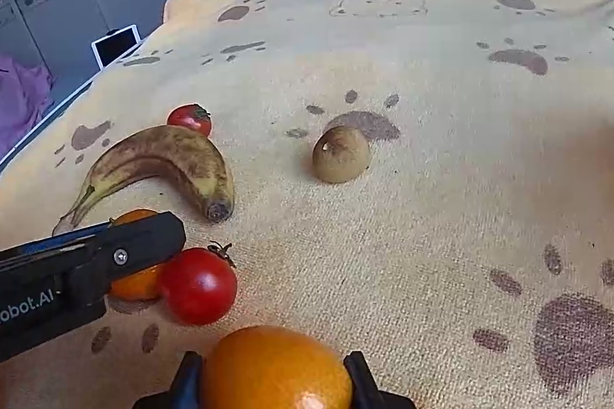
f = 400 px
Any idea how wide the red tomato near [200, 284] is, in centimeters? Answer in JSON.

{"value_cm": 2.9}

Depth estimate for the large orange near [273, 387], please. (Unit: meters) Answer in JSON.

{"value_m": 0.098}

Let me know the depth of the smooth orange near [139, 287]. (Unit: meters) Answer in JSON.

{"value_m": 0.161}

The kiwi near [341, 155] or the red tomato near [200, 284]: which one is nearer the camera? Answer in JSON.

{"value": "red tomato"}

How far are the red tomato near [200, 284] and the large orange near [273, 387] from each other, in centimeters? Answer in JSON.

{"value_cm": 6.0}

